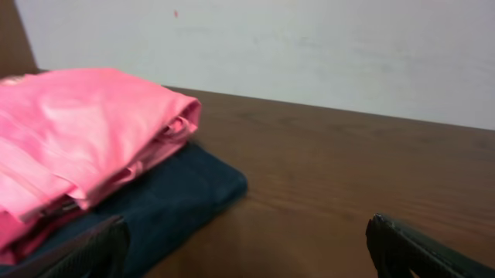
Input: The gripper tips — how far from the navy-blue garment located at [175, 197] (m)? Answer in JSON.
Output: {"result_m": 0.172}
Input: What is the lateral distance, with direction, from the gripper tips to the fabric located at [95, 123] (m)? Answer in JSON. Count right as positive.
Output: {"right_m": -0.139}
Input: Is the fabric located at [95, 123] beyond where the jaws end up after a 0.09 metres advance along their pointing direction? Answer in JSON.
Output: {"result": true}
